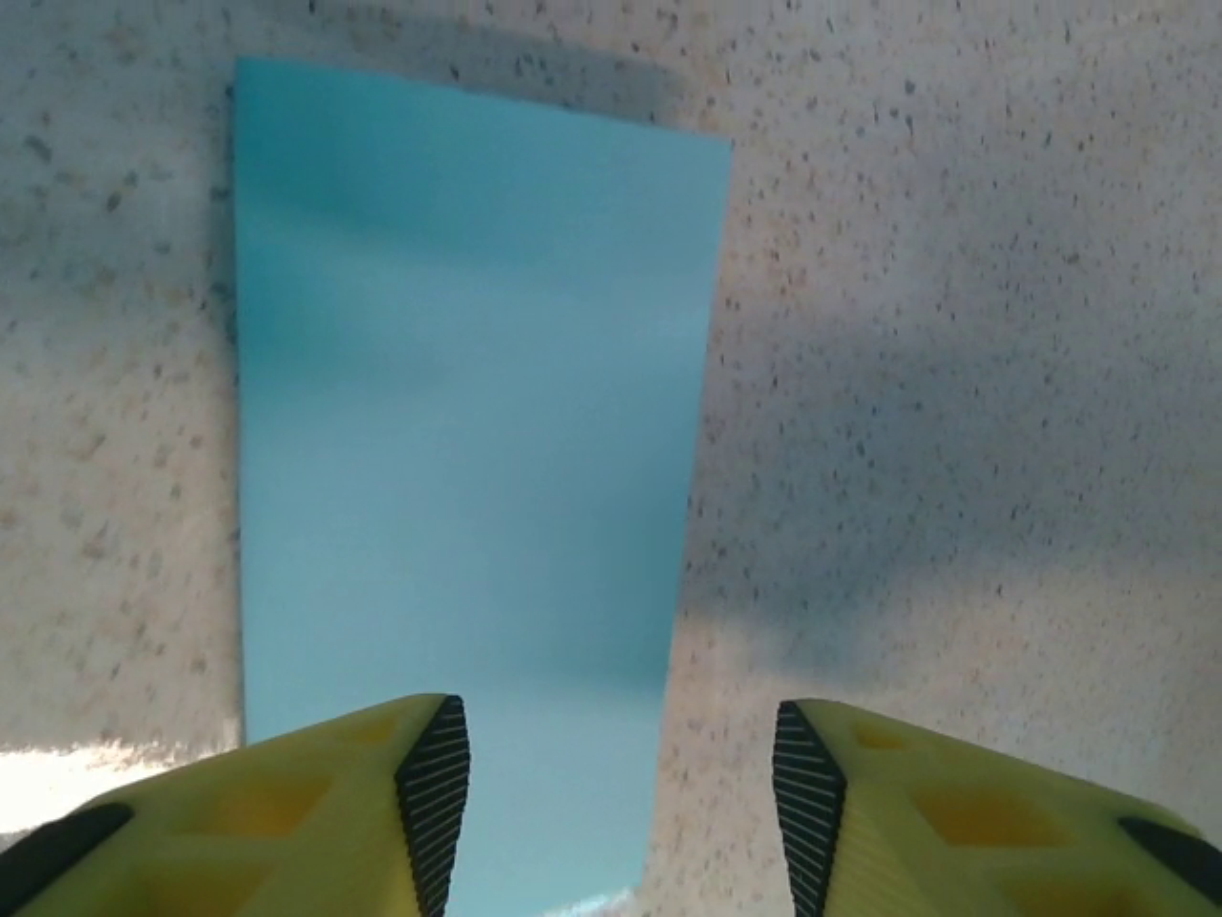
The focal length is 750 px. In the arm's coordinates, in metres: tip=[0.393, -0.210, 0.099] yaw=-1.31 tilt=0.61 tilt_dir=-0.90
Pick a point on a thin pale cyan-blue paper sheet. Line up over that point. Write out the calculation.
Thin pale cyan-blue paper sheet: pixel (478, 276)
Where the gripper would land: (417, 540)
Error right in the image ≈ 0.012 m
Error up in the image ≈ 0.056 m
Image right, in the arm's axes = (cos(yaw), sin(yaw)) = (cos(-1.31), sin(-1.31)) = (0.258, -0.966)
Image up, in the arm's axes = (-sin(yaw), cos(yaw)) = (0.966, 0.258)
Move = error right * image right + error up * image up = 0.012 * (0.258, -0.966) + 0.056 * (0.966, 0.258) = (0.057, 0.003) m
New position = tip + move = (0.393, -0.210) + (0.057, 0.003) = (0.450, -0.207) m
Length of the move = sqrt(0.057^2 + 0.003^2) = 0.057 m
Lined up to begin with (within 0.02 m)? 0.057 >= 0.02, so no
